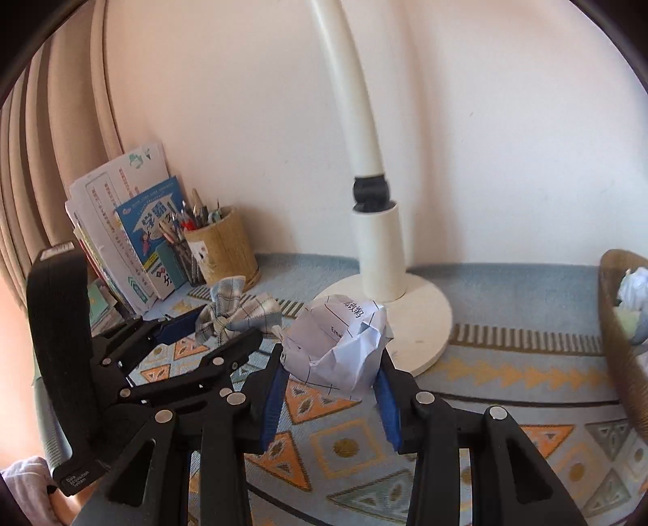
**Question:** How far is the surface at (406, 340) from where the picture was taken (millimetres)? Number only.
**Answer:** 196

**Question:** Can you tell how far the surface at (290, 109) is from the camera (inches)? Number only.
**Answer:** 9.0

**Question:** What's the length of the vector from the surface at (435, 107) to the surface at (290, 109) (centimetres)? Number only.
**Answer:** 15.7

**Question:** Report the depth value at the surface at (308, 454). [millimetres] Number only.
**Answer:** 148

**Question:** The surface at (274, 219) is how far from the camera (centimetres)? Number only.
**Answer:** 34.1

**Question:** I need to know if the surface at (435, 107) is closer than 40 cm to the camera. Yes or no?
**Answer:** Yes.

